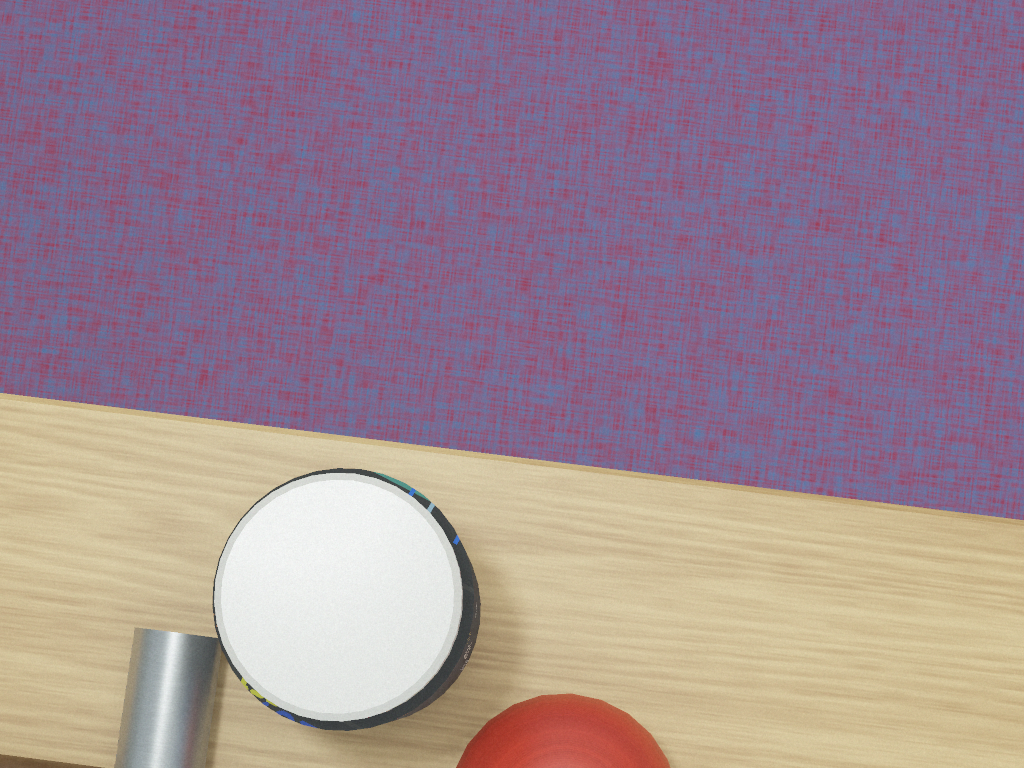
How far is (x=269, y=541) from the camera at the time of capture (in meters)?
0.63

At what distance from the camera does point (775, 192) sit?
4.542 ft

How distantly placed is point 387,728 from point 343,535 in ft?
0.43

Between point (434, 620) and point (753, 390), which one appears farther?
point (753, 390)

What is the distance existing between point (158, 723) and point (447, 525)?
12.7 centimetres

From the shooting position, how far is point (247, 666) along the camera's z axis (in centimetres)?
62.9

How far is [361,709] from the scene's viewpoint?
627mm

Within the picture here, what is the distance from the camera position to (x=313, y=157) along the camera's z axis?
1388 mm

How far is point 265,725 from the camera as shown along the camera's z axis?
747mm

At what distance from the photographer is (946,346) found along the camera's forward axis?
137.3cm

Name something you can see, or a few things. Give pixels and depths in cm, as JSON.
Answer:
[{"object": "jar", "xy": [345, 600], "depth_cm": 63.1}]

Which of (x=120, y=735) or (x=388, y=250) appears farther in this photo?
(x=388, y=250)

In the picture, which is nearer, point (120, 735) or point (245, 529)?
point (245, 529)

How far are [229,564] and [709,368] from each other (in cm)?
76.5

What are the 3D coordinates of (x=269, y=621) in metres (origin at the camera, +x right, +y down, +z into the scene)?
(-0.062, 0.061, 0.630)

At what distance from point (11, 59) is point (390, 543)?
83.6 cm

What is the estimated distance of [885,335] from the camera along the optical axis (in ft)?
4.51

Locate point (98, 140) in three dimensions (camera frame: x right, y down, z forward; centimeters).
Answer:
(-23.5, -13.8, 139.0)
